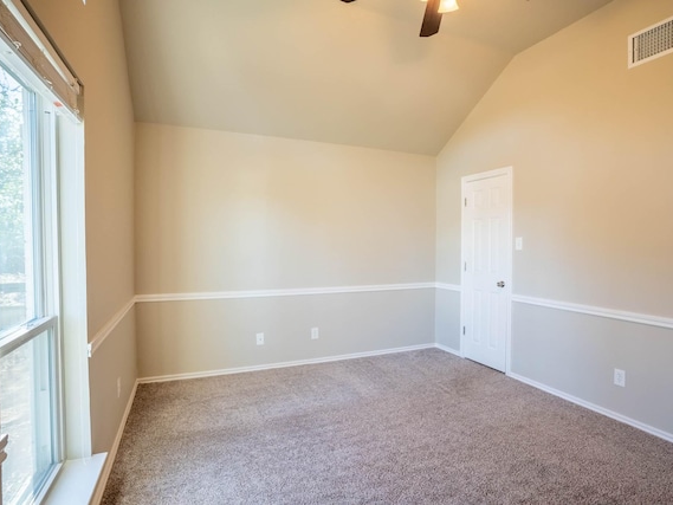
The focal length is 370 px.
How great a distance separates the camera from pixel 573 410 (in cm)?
286

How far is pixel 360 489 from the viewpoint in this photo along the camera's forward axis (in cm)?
198

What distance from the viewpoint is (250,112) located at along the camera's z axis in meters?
3.61

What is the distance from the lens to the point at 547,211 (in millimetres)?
3256

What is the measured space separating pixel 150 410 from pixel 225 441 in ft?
2.77

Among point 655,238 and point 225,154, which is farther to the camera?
point 225,154

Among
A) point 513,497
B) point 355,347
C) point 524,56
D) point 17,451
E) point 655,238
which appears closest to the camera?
point 17,451

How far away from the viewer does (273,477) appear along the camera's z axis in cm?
211

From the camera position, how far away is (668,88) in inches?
95.3

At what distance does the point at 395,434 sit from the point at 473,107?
3427mm

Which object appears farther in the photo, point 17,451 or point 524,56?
point 524,56

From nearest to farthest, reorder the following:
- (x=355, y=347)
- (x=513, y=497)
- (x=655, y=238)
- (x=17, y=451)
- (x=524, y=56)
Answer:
(x=17, y=451), (x=513, y=497), (x=655, y=238), (x=524, y=56), (x=355, y=347)

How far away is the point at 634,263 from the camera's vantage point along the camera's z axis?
2.62 m

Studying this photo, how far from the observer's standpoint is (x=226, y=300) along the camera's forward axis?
12.4 feet

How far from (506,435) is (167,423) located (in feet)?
7.97

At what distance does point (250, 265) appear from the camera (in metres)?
3.87

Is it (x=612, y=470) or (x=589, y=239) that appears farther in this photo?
(x=589, y=239)

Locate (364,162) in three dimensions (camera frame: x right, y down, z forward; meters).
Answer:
(0.34, -1.06, 4.33)

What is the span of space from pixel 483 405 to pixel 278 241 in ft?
8.14

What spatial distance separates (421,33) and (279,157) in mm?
2042

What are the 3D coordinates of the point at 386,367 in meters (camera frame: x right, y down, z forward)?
(0.54, 1.24, 3.96)

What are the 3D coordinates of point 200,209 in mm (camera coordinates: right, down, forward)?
(-1333, -418, 3681)

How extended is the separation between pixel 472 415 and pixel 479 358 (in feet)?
4.31
